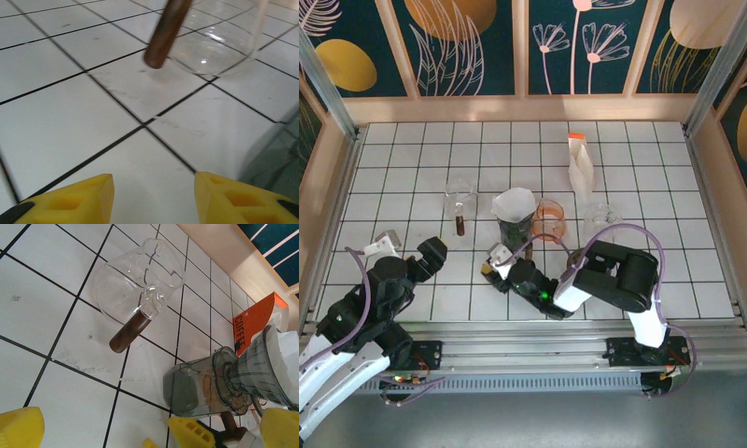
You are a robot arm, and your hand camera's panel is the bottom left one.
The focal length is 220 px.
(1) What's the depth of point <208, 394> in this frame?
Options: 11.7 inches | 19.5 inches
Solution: 11.7 inches
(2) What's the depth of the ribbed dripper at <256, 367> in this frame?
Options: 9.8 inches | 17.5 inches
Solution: 9.8 inches
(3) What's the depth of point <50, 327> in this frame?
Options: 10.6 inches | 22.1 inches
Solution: 10.6 inches
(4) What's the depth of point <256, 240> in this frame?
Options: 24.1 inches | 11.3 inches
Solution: 24.1 inches
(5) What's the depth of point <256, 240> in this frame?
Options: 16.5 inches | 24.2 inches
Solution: 24.2 inches
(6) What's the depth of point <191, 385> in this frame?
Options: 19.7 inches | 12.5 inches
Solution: 12.5 inches
